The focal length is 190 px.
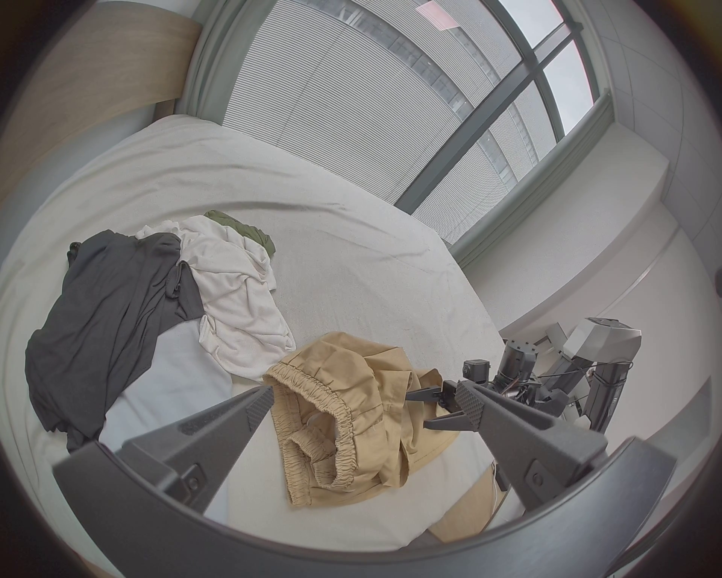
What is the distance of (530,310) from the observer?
1499 mm

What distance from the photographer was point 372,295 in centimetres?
52.5

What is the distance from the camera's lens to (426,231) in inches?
54.89

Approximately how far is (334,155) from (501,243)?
5.942ft

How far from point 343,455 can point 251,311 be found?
0.756ft

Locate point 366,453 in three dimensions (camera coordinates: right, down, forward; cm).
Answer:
(0.8, 19.5, 18.9)

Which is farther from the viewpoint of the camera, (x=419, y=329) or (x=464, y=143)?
(x=464, y=143)

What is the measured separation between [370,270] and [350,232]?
0.559 feet

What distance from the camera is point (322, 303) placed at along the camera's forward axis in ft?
1.356

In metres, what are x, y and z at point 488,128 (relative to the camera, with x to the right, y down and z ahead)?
(0.887, -1.111, 0.953)

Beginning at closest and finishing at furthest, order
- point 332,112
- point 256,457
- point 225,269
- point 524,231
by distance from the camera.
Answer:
point 256,457
point 225,269
point 332,112
point 524,231

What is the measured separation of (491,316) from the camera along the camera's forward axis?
177.7 cm

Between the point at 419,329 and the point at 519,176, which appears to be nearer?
the point at 419,329

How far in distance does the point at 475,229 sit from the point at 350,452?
1.973 m

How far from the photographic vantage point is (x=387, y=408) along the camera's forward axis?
0.929 feet

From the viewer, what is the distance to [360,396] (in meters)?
0.235

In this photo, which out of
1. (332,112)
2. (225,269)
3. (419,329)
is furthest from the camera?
(332,112)

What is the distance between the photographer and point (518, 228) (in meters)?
1.605

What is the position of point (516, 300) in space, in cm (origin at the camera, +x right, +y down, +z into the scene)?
(153.7, 11.1, 160.2)

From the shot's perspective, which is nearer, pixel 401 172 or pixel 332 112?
pixel 332 112

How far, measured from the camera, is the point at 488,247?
1.787m

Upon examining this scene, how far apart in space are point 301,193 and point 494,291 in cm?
199.7

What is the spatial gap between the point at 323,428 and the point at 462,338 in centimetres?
62.3
